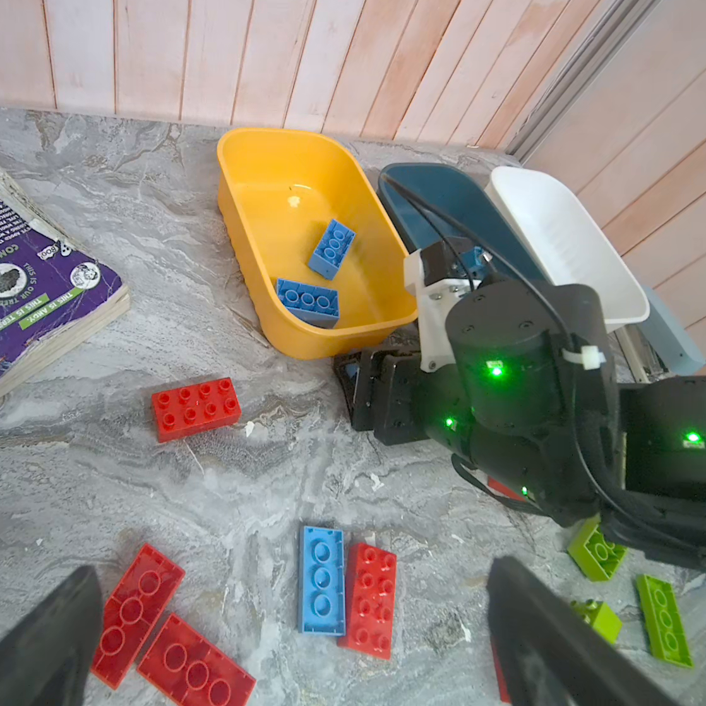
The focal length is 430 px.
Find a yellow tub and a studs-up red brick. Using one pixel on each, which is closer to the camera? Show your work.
Yellow tub: pixel (292, 181), depth ≈ 51.4 cm
Studs-up red brick: pixel (200, 407), depth ≈ 33.2 cm
Comparison: 33.2 < 51.4
Answer: studs-up red brick
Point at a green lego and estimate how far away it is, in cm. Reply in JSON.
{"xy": [658, 605], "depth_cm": 38.5}
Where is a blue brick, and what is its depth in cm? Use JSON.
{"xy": [322, 573], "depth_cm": 31.4}
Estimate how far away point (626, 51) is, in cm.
65.7
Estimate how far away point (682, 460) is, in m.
0.195
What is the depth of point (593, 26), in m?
0.666
